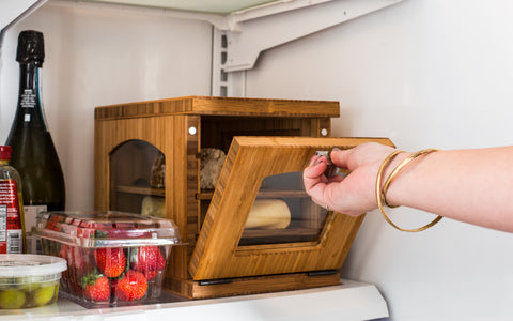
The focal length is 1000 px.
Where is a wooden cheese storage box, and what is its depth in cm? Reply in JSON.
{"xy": [243, 195], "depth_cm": 116.1}
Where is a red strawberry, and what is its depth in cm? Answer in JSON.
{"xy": [131, 286], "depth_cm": 117.6}
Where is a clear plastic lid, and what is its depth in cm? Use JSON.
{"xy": [106, 229], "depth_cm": 116.3}
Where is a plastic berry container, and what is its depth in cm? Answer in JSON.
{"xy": [109, 255], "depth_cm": 116.0}
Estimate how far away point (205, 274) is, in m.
1.207
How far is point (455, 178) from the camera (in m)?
0.923
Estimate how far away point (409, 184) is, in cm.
95.9
